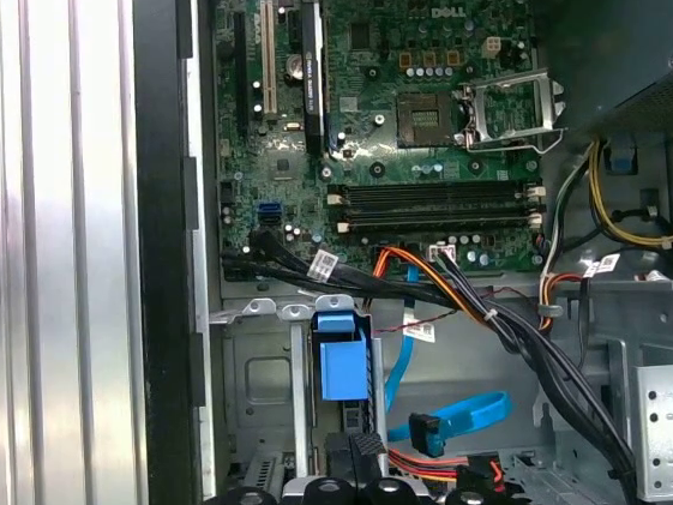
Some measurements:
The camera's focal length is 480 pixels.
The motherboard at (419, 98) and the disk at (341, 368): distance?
~237 millimeters

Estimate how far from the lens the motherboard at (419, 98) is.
~368 millimeters

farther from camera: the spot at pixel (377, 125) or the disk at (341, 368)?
the spot at pixel (377, 125)

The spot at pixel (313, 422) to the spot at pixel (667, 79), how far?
~251 millimeters

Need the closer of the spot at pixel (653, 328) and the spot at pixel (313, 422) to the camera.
the spot at pixel (313, 422)

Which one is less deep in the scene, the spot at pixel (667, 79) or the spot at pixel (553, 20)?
the spot at pixel (667, 79)

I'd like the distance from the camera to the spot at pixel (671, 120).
~324 millimeters

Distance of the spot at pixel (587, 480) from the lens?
~321 millimeters

